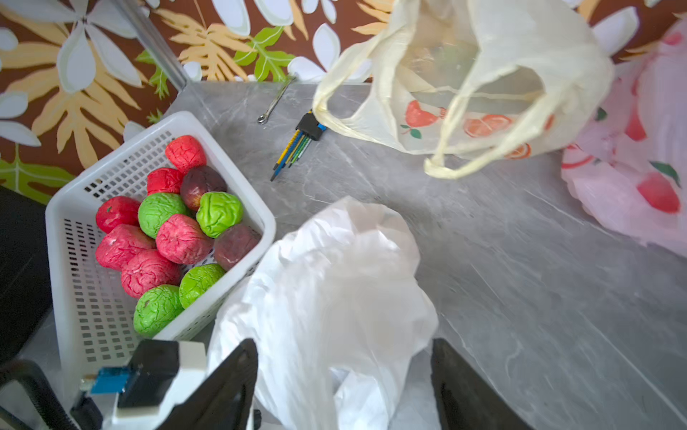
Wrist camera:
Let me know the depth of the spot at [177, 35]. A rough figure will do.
Approximately 25 inches.
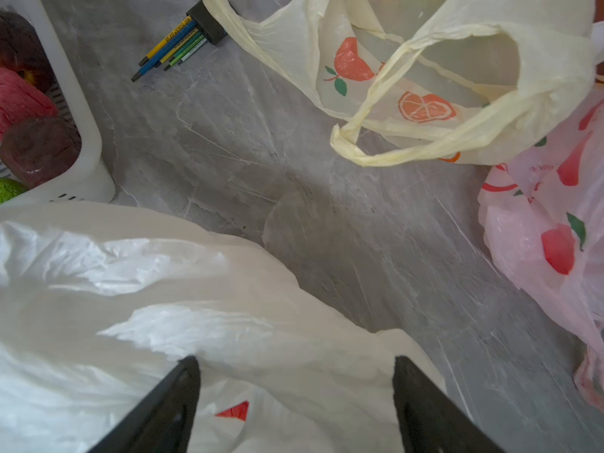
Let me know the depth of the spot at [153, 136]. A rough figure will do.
Approximately 12 inches.
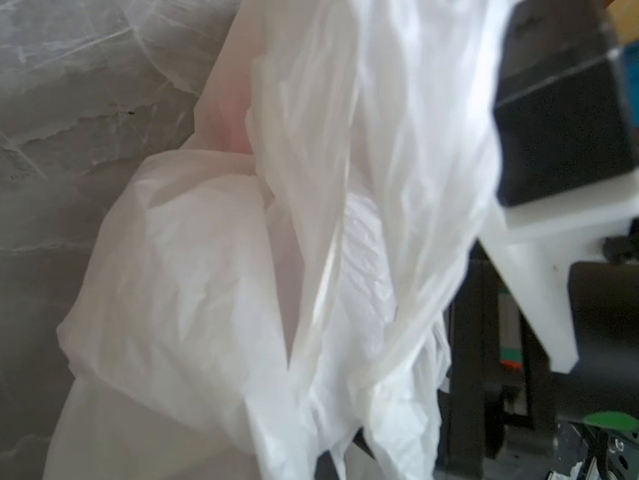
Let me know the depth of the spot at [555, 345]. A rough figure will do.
Approximately 5 inches.
